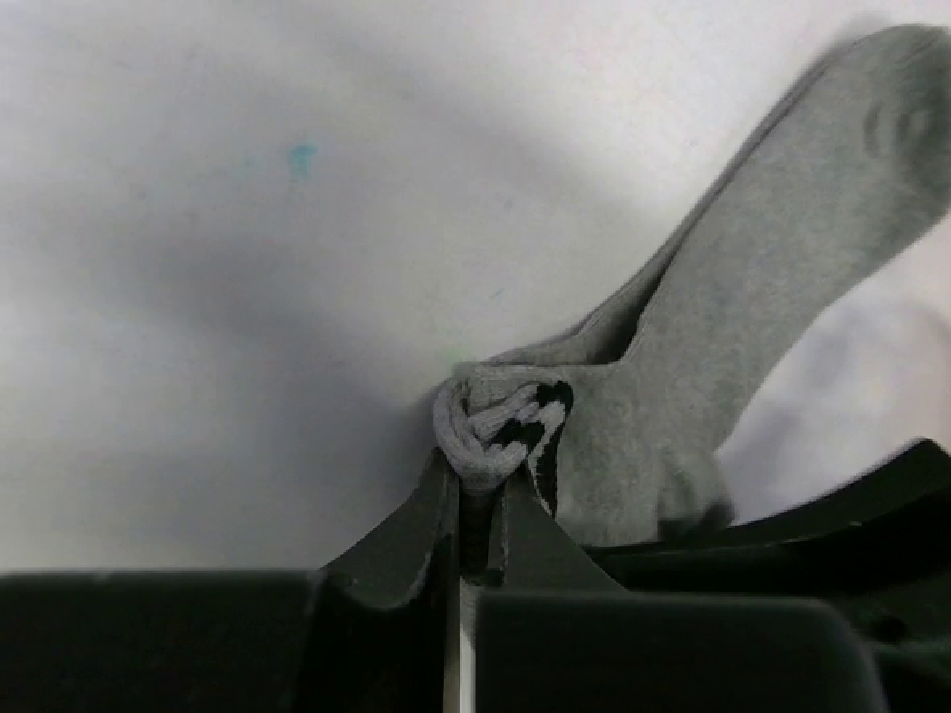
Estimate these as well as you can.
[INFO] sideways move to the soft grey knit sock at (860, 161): 120 mm right
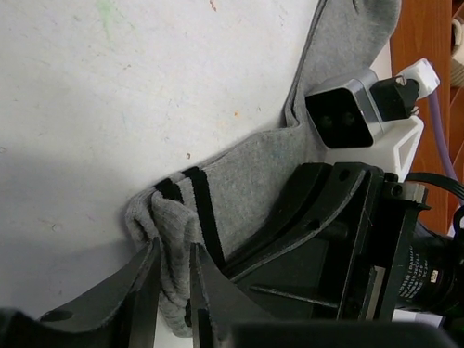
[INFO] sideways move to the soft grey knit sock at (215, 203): 20 mm right
